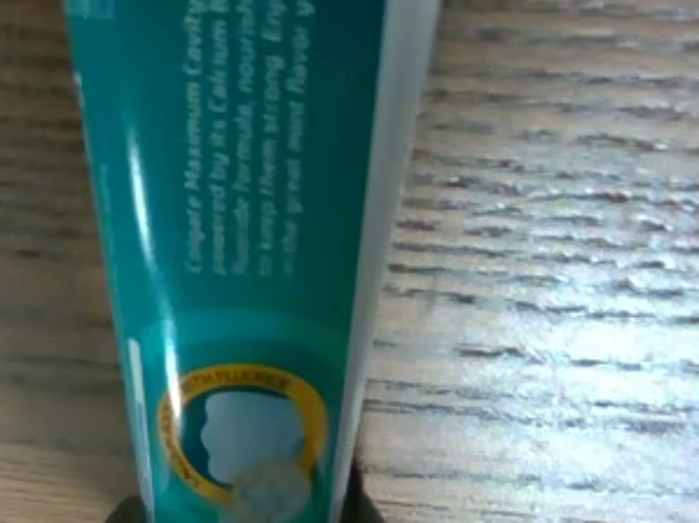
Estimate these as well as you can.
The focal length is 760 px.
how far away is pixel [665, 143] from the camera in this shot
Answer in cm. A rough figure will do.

7

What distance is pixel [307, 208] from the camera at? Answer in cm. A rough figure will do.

6

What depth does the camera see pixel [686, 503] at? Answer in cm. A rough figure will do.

10

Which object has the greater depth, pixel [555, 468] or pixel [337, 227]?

pixel [555, 468]

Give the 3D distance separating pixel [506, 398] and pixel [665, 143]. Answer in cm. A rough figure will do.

3

